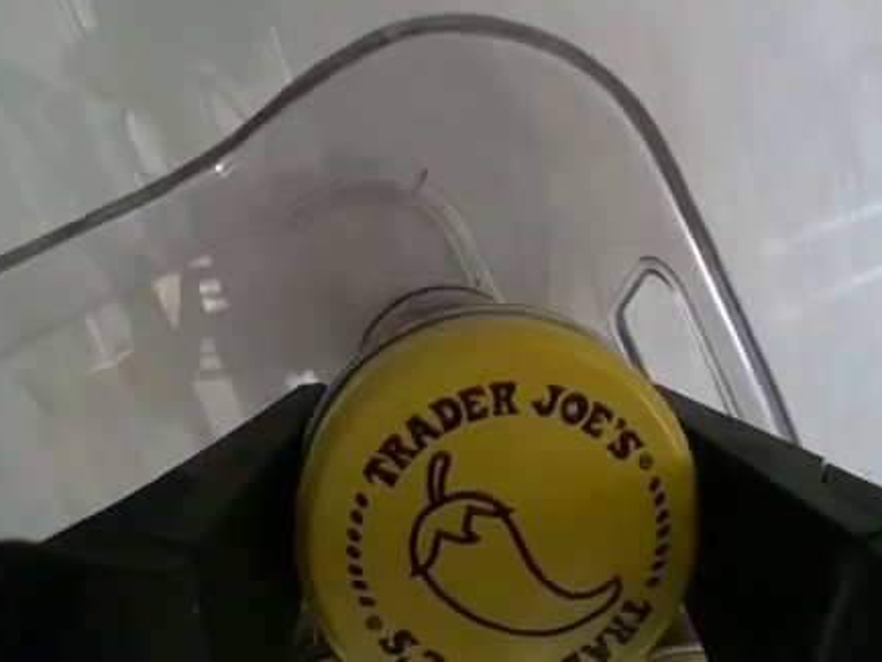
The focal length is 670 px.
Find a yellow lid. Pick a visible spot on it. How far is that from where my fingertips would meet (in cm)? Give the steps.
Where the fingertips would meet: pixel (481, 411), depth ≈ 10.9 cm
Yellow lid: pixel (495, 495), depth ≈ 7.9 cm
Forward = object depth - fingertip depth = 7.9 - 10.9 = -3.0 cm
Right of the fingertips ≈ -0.1 cm
Down from the fingertips ≈ 0.5 cm
Distance = √(forward² + right² + down²) = √((-3.0)² + (-0.1)² + 0.5²) = 3.0 cm
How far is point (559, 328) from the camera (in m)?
0.079
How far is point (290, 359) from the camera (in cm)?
20.1
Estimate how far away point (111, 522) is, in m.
0.063
